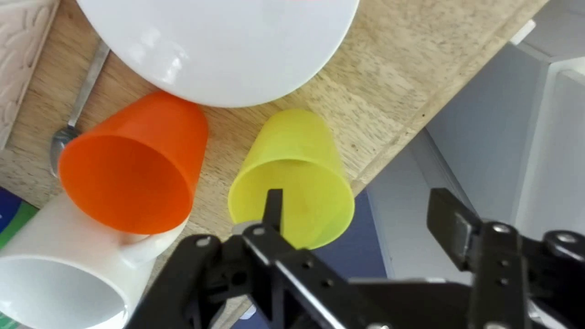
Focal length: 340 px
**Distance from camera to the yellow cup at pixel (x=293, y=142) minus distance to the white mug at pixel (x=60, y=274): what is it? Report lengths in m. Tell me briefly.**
Just about -0.047 m.

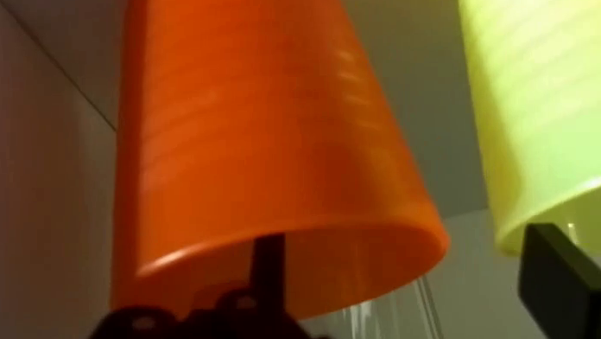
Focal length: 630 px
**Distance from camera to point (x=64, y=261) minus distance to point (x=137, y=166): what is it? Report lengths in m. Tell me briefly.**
Just about 0.032 m.

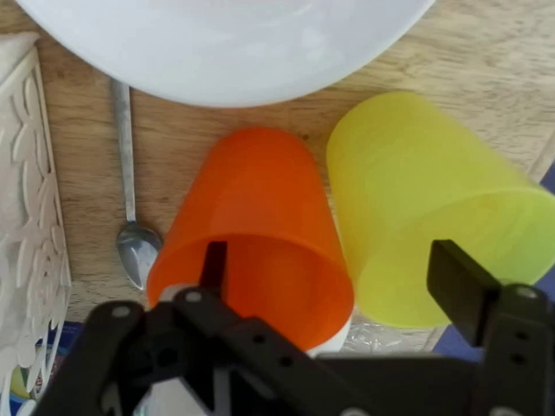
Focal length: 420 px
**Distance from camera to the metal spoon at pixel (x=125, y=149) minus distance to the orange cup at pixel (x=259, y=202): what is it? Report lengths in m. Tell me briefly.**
Just about 0.053 m.

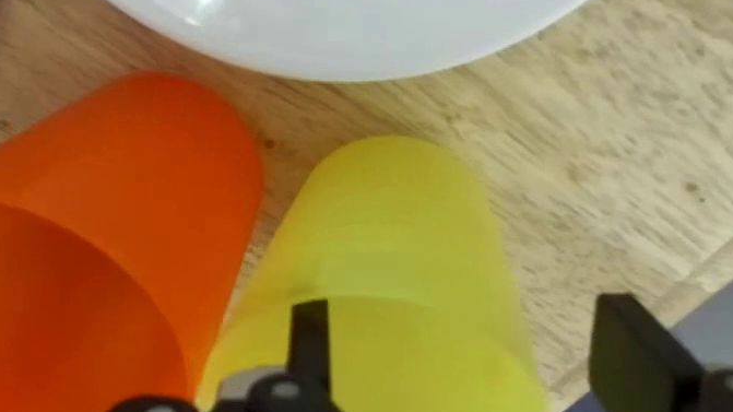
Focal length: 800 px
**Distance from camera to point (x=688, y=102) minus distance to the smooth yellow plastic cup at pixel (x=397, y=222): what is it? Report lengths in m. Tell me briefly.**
Just about 0.035 m.

